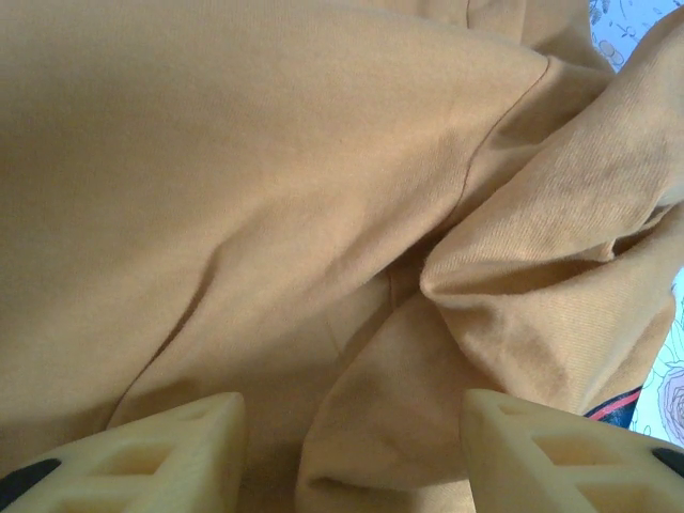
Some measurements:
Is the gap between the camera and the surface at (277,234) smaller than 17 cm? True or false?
true
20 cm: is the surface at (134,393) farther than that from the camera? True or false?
false
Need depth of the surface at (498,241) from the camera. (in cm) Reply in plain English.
The distance between the lens and the surface at (498,241) is 10.0 cm.
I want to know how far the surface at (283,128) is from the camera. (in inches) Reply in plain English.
The surface at (283,128) lies at roughly 4.1 in from the camera.
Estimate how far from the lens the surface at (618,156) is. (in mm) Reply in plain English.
The distance from the camera to the surface at (618,156) is 99 mm.
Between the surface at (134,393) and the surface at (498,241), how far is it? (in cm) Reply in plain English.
Between the surface at (498,241) and the surface at (134,393), the distance is 9.1 cm.
